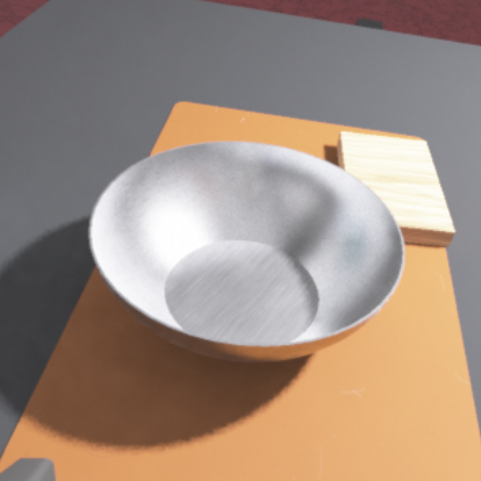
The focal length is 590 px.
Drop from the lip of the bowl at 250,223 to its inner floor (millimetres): 49 millimeters
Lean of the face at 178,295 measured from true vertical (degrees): 90 deg
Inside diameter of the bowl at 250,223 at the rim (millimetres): 156 millimeters
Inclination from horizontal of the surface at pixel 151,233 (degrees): 48 deg
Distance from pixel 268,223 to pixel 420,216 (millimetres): 101 millimeters
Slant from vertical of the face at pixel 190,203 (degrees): 41 deg
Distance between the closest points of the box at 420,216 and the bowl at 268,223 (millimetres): 24 millimeters
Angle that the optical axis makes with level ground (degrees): 41 deg
